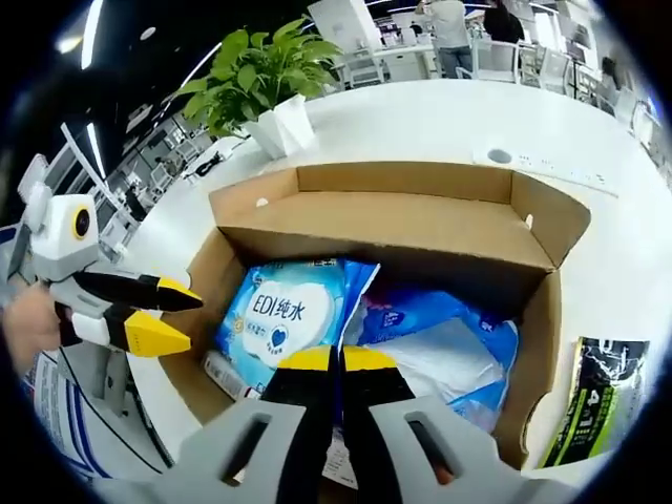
The estimated distance from the surface at column 240, row 245 to the surface at column 401, row 84 is 79.5 cm.
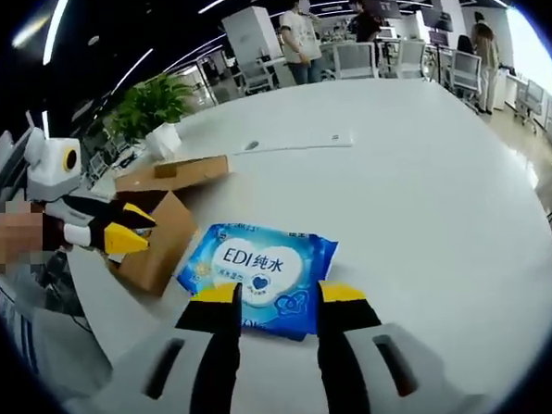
The estimated distance from the big white table at column 443, row 164 to the potted plant at column 146, row 108 is 88.0 cm.
